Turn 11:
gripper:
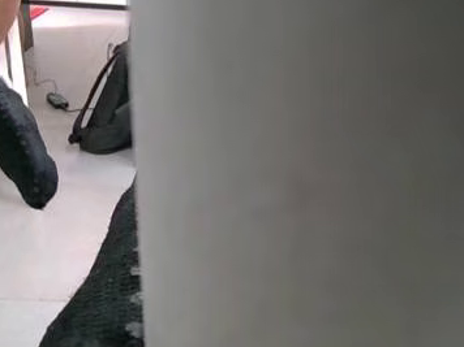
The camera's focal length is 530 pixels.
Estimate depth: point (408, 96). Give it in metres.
0.042 m
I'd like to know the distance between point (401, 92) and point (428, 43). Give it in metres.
0.004 m
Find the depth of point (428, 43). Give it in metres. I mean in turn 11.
0.040 m
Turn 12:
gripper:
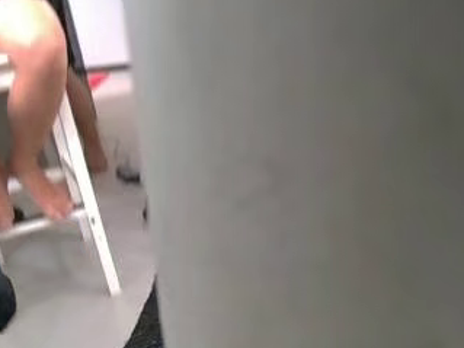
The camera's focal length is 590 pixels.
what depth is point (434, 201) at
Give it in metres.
0.043 m
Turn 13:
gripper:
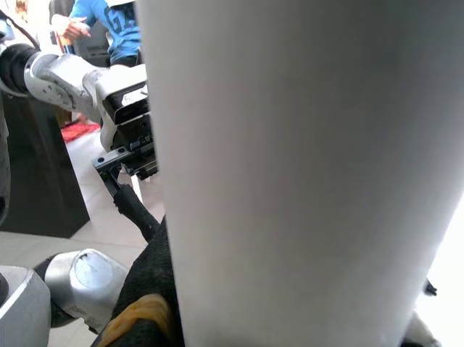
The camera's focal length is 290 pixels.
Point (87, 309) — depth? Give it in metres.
0.343 m
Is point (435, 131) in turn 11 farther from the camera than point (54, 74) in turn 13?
No
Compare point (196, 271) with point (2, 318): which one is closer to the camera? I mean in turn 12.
Point (196, 271)
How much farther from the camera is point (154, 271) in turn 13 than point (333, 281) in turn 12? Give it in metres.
0.022 m
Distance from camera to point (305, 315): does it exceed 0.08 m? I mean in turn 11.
No
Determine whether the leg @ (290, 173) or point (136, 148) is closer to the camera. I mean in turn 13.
The leg @ (290, 173)
